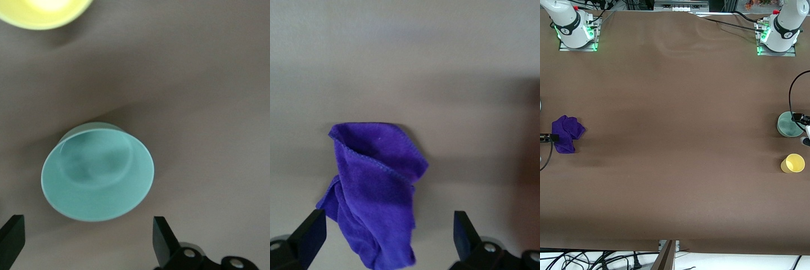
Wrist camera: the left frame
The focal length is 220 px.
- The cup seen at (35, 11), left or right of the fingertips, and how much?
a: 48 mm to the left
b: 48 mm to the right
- a
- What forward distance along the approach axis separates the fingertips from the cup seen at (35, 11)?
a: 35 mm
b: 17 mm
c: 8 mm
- a
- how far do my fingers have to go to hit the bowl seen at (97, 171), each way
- 2 mm to the right; 7 mm up; 120 mm forward
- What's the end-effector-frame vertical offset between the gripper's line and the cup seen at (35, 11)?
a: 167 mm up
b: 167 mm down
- a
